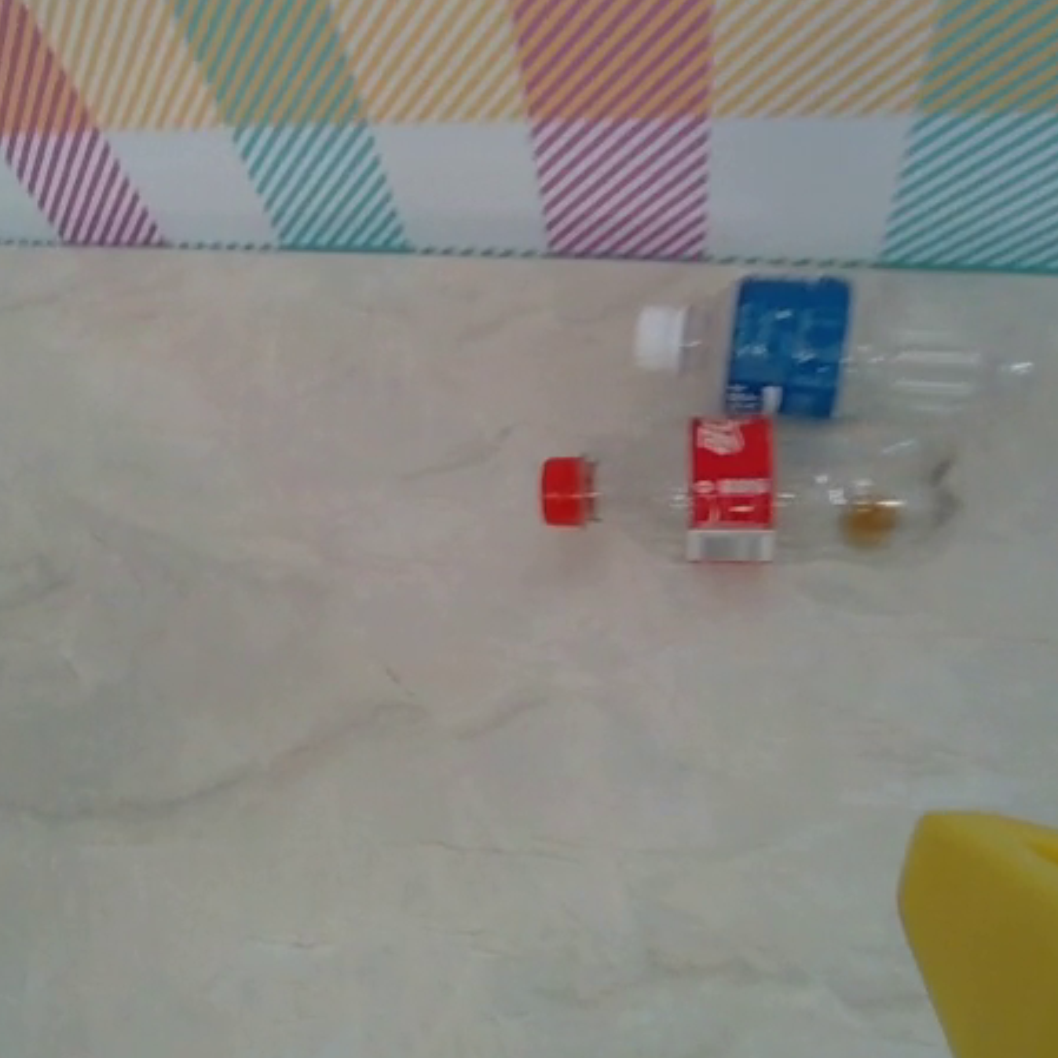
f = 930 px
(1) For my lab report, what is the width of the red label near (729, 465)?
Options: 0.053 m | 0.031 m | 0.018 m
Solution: 0.031 m
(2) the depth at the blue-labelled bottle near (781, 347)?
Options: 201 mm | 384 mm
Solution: 384 mm
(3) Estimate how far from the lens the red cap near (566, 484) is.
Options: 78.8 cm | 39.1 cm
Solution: 39.1 cm
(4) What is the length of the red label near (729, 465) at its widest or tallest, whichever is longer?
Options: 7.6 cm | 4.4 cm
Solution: 4.4 cm
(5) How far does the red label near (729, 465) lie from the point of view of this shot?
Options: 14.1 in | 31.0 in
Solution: 14.1 in
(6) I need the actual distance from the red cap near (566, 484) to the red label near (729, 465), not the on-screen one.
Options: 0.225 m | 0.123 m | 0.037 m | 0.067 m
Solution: 0.067 m
